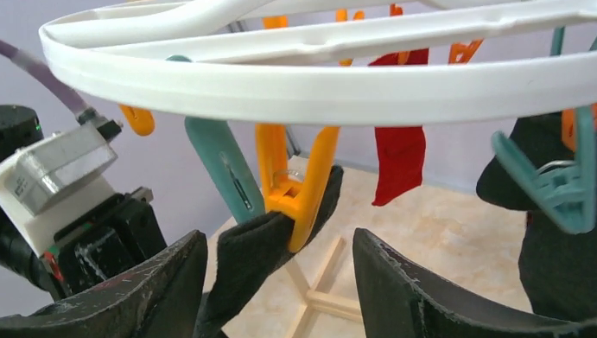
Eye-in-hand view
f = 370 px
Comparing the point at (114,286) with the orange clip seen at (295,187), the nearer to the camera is the point at (114,286).
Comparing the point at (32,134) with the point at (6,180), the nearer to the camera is the point at (6,180).
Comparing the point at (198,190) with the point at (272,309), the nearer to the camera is the point at (272,309).
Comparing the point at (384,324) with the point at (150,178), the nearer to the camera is the point at (384,324).
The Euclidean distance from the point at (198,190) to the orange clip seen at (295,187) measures 75.2 cm.
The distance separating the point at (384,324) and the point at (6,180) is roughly 19.5 cm.
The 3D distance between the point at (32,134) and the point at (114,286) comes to 20.9 cm.
